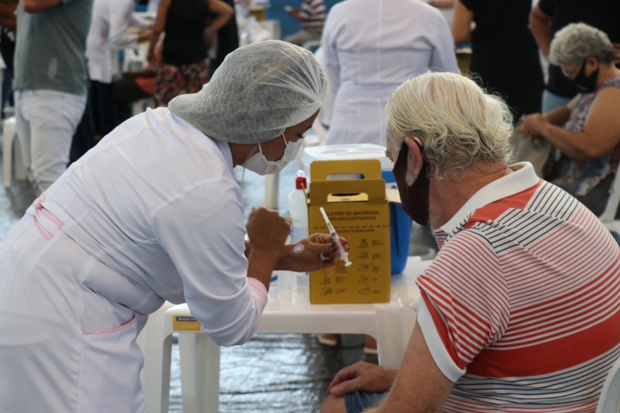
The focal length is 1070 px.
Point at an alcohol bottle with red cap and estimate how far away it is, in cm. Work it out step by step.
Position in the image: (299, 209)
Edge pixels: (297, 241), (299, 171)
Apparent span = √((299 - 297)² + (241 - 171)²) = 70 px
Actual span ≈ 16.0 cm
Depth = focal length · actual span / apparent span = 1070 · 16.0 / 70 = 244.6 cm
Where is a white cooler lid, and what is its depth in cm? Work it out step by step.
Position in the image: (345, 155)
Edge pixels: (301, 157), (385, 153)
Apparent span = √((385 - 301)² + (157 - 153)²) = 84 px
Actual span ≈ 21.8 cm
Depth = focal length · actual span / apparent span = 1070 · 21.8 / 84 = 277.7 cm
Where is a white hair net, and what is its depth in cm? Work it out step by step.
Position in the image: (256, 93)
Edge pixels: (183, 118), (323, 71)
Apparent span = √((323 - 183)² + (118 - 71)²) = 148 px
Actual span ≈ 27.6 cm
Depth = focal length · actual span / apparent span = 1070 · 27.6 / 148 = 199.5 cm
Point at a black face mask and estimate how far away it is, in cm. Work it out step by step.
Position in the image: (414, 191)
Edge pixels: (403, 141), (422, 225)
Apparent span = √((422 - 403)² + (225 - 141)²) = 86 px
Actual span ≈ 16.4 cm
Depth = focal length · actual span / apparent span = 1070 · 16.4 / 86 = 204.0 cm
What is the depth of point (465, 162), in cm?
192.0
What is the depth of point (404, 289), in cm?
237.1
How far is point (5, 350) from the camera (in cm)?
194.0
